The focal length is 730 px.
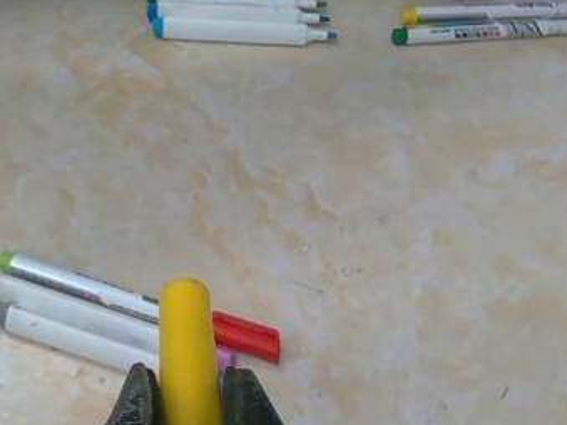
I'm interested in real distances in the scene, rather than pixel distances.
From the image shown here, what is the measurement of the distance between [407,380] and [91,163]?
197 millimetres

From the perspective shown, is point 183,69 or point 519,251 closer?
point 519,251

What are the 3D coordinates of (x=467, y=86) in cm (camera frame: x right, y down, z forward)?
(10.8, -7.4, 44.8)

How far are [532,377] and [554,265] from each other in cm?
6.7

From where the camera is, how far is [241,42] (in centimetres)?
44.9

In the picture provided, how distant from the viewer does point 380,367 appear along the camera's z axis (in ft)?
1.09

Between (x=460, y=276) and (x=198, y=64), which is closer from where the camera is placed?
(x=460, y=276)

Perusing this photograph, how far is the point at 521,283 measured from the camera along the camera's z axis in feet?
1.21

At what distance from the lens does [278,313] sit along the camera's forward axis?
1.123 ft

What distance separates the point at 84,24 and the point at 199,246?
0.18 meters

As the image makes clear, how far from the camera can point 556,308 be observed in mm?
361

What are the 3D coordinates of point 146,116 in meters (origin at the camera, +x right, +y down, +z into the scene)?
(-0.077, -0.053, 0.408)

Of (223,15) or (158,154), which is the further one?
(223,15)

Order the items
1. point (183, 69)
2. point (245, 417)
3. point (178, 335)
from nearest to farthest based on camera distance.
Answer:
point (245, 417) < point (178, 335) < point (183, 69)

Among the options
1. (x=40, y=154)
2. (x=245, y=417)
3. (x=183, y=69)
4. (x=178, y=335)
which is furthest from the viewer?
(x=183, y=69)

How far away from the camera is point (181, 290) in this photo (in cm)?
14.5

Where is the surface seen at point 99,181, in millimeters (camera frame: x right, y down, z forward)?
(-97, -16, 378)

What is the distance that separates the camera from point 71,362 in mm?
315

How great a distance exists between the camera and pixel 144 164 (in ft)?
1.27

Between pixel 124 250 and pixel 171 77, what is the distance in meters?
0.12

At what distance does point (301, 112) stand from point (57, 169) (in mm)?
140

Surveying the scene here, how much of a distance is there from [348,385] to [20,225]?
0.590ft

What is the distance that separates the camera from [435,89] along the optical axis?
44.4 centimetres
